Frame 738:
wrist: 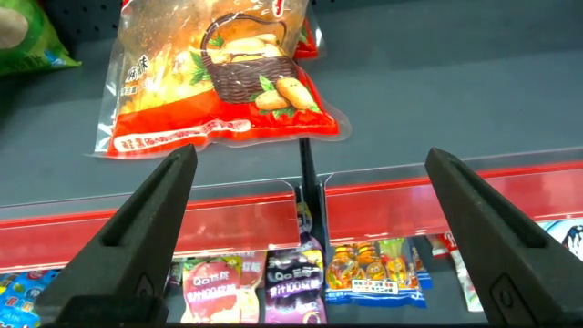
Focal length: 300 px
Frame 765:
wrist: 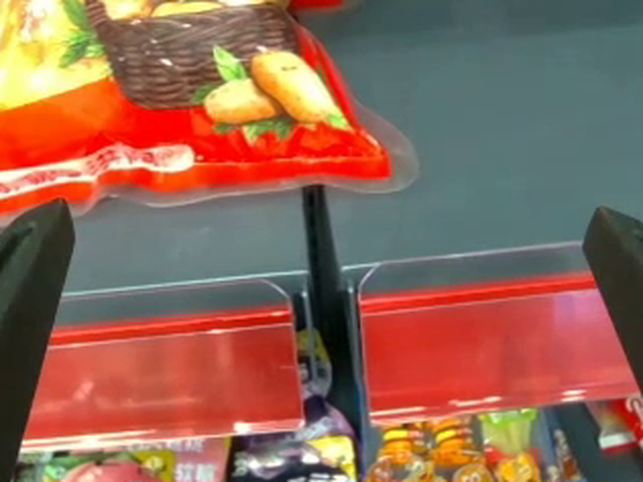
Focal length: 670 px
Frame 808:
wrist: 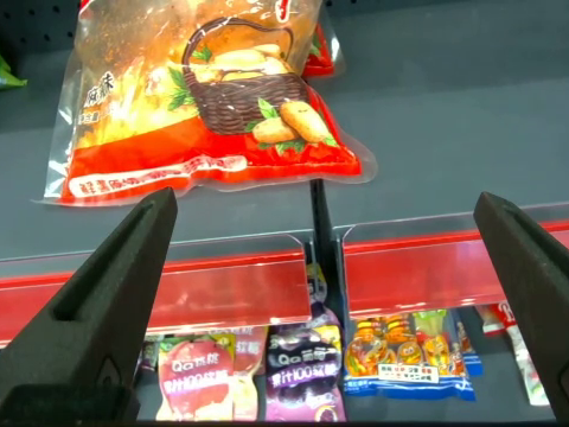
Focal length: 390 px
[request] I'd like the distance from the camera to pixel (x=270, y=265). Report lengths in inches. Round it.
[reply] 8 in
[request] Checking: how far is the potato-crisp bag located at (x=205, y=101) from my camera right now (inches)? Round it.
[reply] 10 in
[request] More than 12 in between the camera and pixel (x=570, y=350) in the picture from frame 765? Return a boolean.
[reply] false
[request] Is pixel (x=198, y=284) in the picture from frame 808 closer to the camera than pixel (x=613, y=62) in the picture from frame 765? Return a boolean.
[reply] true
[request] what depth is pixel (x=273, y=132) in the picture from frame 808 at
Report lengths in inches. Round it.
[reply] 9 in
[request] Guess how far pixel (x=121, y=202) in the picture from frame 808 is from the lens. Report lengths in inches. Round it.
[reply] 9 in
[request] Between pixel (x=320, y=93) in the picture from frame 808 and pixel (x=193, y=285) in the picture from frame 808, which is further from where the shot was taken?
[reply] pixel (x=320, y=93) in the picture from frame 808
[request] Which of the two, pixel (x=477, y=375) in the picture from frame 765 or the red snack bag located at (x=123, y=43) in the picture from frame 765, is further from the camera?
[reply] the red snack bag located at (x=123, y=43) in the picture from frame 765
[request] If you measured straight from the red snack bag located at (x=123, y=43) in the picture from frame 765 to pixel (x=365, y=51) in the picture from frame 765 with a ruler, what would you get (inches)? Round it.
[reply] 4 in
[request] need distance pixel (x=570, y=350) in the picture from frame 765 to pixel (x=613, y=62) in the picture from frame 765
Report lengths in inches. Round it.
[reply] 5 in
